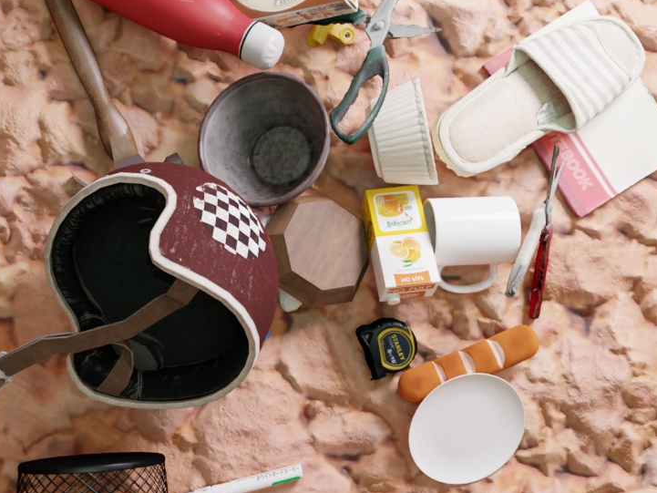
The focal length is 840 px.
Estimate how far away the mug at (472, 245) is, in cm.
91.9
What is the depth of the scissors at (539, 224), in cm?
90.6
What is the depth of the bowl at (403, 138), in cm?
90.0
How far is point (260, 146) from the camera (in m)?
0.86
